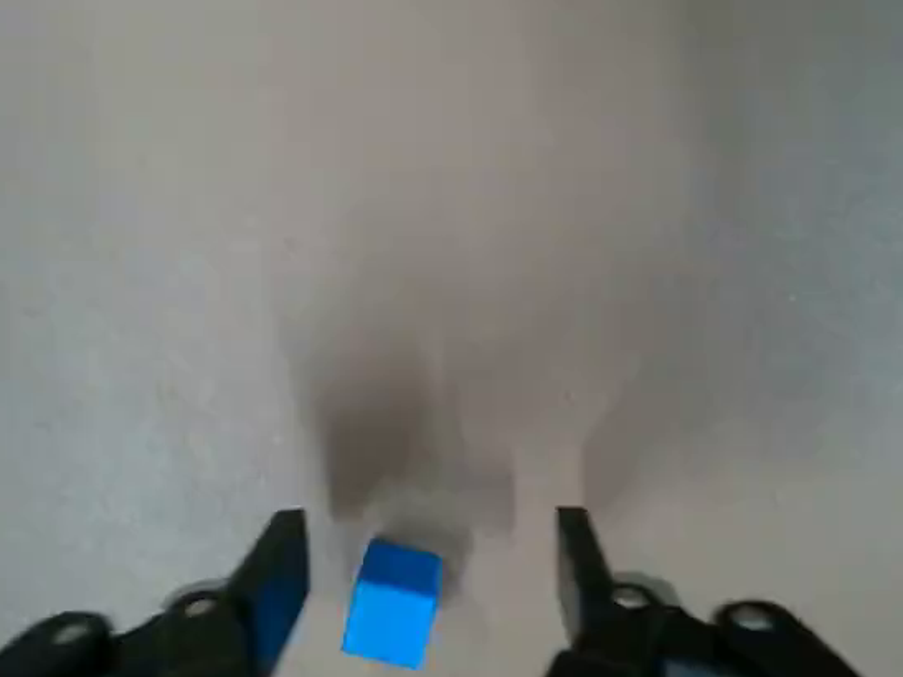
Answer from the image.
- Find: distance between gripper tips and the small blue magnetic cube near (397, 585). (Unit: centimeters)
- 1.6 cm.
